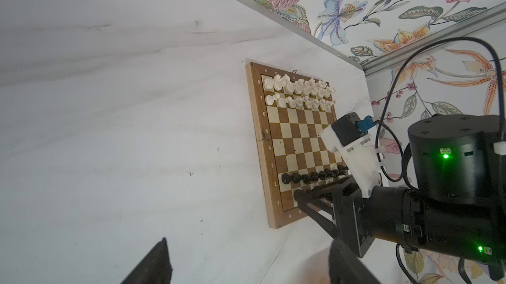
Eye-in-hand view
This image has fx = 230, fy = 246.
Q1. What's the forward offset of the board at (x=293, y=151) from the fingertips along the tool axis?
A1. 26.2 centimetres.

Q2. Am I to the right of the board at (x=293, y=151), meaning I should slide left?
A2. Nope.

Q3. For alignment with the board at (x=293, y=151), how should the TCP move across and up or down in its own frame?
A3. Right 7.5 centimetres, down 12.3 centimetres.

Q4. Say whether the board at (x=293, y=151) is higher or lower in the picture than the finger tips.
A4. Higher.

